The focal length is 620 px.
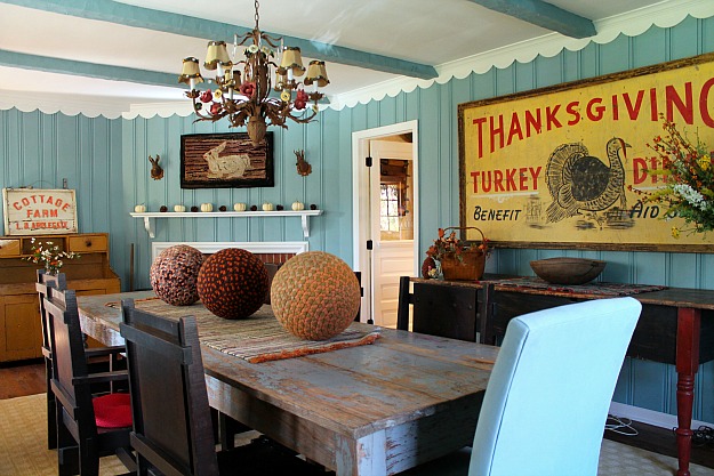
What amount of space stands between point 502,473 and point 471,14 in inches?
116

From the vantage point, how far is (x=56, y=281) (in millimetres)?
2453

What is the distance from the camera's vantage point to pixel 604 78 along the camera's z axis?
3650mm

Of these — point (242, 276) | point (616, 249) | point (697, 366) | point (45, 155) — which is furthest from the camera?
point (45, 155)

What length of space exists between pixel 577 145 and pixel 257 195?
322 centimetres

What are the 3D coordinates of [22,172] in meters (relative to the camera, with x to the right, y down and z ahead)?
(-3.05, -0.59, 5.66)

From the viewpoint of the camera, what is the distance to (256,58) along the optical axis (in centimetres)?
282

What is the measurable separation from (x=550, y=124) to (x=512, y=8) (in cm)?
101

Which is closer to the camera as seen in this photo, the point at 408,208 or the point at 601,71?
the point at 601,71

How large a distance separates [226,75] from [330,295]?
1386 millimetres

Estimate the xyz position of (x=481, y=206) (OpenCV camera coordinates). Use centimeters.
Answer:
(87, -22, 435)

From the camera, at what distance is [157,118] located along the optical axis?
6109mm

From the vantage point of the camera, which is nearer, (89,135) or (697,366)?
(697,366)

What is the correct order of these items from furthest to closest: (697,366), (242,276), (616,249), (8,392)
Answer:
(8,392)
(616,249)
(697,366)
(242,276)

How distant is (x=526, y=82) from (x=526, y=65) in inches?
4.5

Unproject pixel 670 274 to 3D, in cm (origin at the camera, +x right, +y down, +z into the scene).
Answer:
(172, 20, 341)

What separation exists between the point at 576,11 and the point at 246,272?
2.49 meters

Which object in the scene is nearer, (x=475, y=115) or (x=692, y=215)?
(x=692, y=215)

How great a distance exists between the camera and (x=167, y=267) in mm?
2605

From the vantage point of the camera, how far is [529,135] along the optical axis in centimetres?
405

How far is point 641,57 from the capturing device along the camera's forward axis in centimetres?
352

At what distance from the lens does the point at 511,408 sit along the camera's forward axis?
1.20 meters

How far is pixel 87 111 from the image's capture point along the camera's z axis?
19.5 ft
